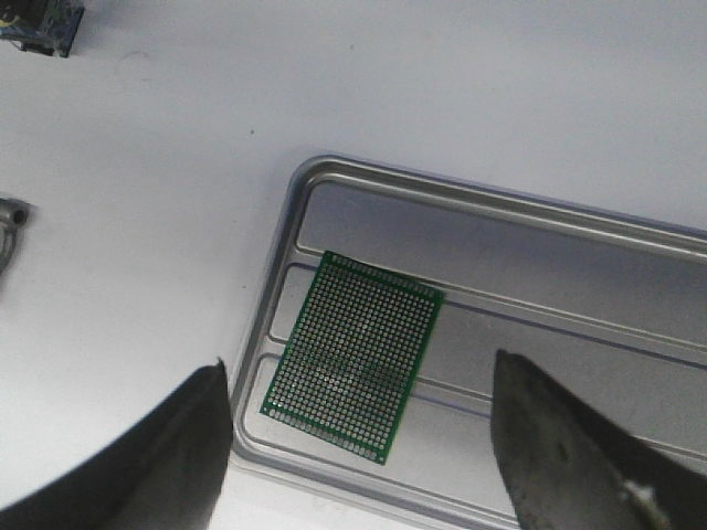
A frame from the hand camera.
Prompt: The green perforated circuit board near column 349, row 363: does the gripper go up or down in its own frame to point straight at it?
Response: down

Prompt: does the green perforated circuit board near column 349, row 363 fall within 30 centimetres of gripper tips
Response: Yes.

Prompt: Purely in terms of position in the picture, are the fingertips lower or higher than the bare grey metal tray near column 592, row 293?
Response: Lower.

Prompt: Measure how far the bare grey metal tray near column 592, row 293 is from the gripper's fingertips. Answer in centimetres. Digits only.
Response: 16.8

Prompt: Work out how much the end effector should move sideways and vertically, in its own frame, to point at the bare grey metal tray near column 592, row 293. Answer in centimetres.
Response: 10.5 to the right; 3.3 down

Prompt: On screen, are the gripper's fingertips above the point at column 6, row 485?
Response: Yes.

